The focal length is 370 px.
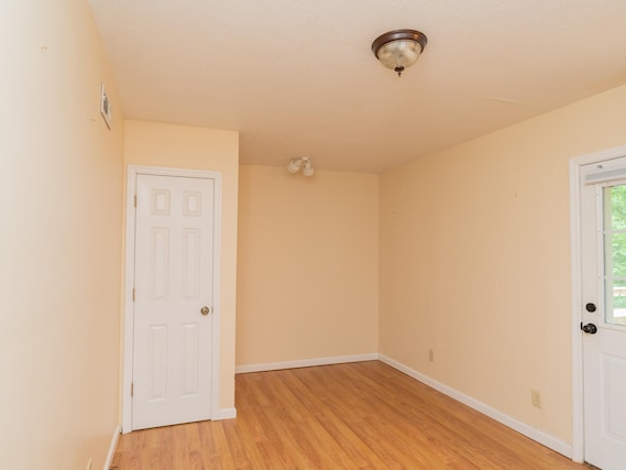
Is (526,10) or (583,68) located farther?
(583,68)

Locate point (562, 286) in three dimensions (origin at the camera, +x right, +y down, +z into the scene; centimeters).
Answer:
(182, 38, 272)

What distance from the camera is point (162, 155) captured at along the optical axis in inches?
120

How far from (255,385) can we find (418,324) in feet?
6.38

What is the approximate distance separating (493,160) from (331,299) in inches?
102

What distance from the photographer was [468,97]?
256cm

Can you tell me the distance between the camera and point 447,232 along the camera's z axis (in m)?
3.84

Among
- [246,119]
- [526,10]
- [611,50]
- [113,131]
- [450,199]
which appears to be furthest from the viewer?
[450,199]

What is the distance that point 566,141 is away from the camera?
2709 millimetres

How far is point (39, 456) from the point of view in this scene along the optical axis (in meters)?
1.16

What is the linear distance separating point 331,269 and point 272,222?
1.01m

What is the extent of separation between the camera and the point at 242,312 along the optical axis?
4.44 meters

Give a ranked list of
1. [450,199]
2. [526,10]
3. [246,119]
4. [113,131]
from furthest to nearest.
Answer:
[450,199] > [246,119] > [113,131] > [526,10]

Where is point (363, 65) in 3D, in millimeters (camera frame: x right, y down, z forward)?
(290, -975, 2120)

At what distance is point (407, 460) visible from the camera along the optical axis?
8.40ft

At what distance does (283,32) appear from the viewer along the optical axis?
180 cm

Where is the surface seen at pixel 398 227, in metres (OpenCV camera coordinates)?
(1.08, -0.10, 4.66)

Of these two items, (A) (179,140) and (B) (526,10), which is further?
(A) (179,140)

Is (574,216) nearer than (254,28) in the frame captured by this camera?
No

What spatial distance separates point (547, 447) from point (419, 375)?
151 cm

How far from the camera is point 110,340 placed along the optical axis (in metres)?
2.52

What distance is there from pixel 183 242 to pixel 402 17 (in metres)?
2.35

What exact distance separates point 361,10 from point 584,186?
80.9 inches
